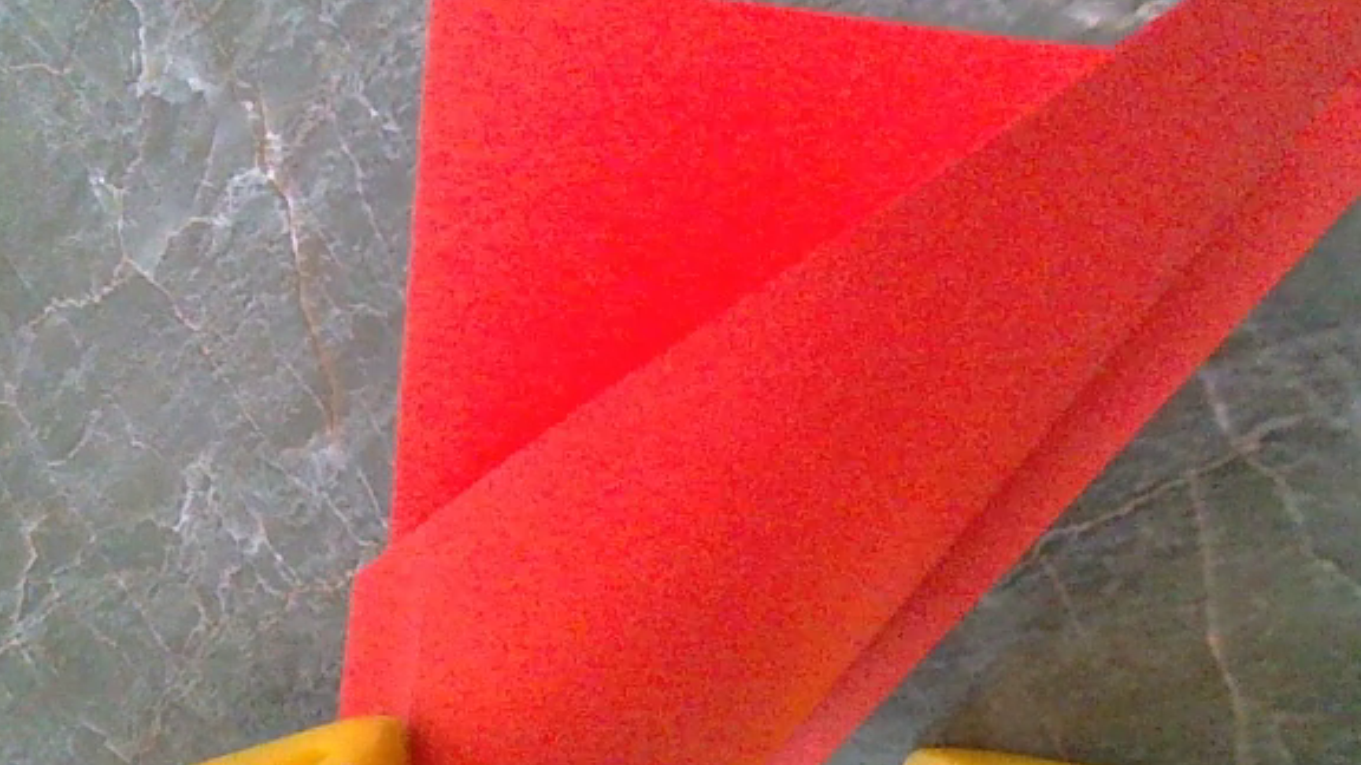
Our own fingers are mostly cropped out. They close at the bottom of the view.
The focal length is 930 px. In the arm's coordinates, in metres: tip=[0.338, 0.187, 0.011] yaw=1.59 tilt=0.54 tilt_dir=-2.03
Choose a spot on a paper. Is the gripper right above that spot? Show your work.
Paper: at (733, 447)
Where the gripper would land: (674, 762)
Error right in the picture ≈ 0.011 m
Error up in the picture ≈ 0.036 m
Picture right, in the arm's axes = (cos(yaw), sin(yaw)) = (cos(1.59), sin(1.59)) = (-0.019, 1.000)
Picture up, in the arm's axes = (-sin(yaw), cos(yaw)) = (-1.000, -0.019)
Move = error right × picture right + error up × picture up = 0.011 × (-0.019, 1.000) + 0.036 × (-1.000, -0.019) = (-0.036, 0.010) m
Target = tip + move = (0.338, 0.187) + (-0.036, 0.010) = (0.302, 0.197) m
Length of the move = √((-0.036)² + 0.010²) = 0.037 m
Lined up (within 0.02 m)? 0.037 ≥ 0.02, so no
